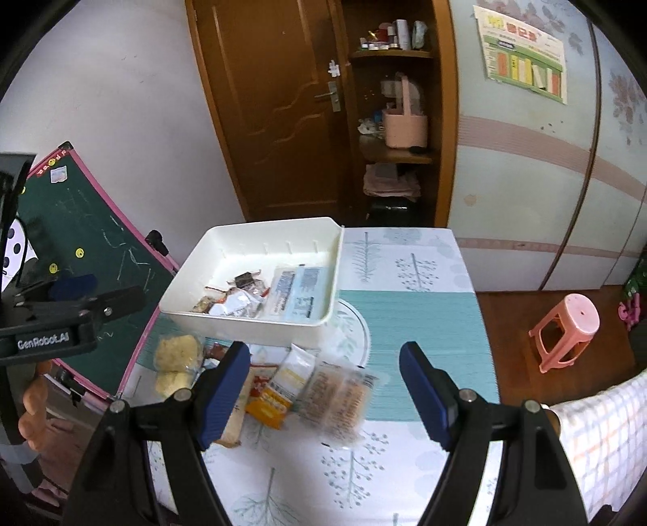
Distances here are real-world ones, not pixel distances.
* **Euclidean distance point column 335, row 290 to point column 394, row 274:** 17.1 cm.
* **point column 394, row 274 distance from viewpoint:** 46.0 cm.
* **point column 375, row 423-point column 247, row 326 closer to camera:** Point column 375, row 423.
